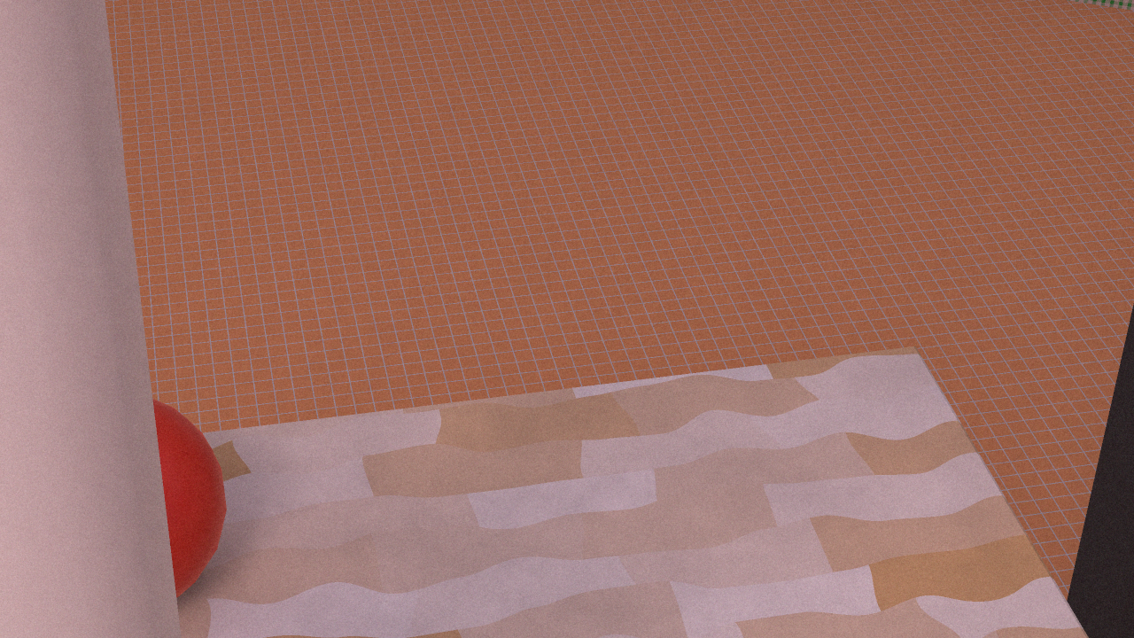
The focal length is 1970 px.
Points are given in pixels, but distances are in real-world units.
Question: how far is it the point at (618, 269) to the point at (163, 150)
Answer: 60 centimetres.

Question: Tell me how far into the scene the point at (222, 455) sits, measured from the camera.
Answer: 78 centimetres.

Question: Need depth of the point at (998, 110) from the camera.
Answer: 252 centimetres.

